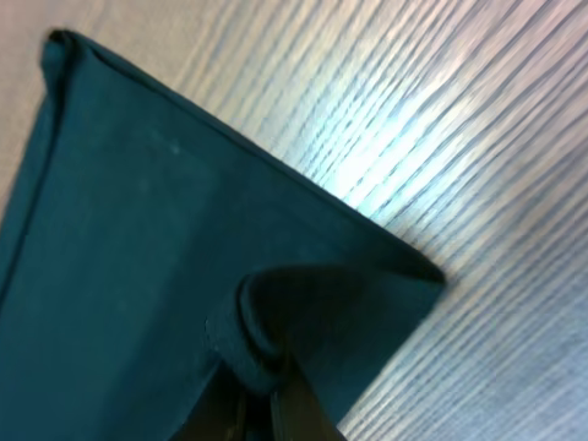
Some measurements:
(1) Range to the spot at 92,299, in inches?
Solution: 10.8 in
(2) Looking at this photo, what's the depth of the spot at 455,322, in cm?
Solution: 19.7 cm
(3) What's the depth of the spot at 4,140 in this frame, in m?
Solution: 0.301 m
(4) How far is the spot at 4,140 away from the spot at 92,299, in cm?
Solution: 15.5 cm
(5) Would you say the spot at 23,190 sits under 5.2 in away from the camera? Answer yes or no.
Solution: No
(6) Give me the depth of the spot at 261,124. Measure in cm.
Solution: 22.4 cm
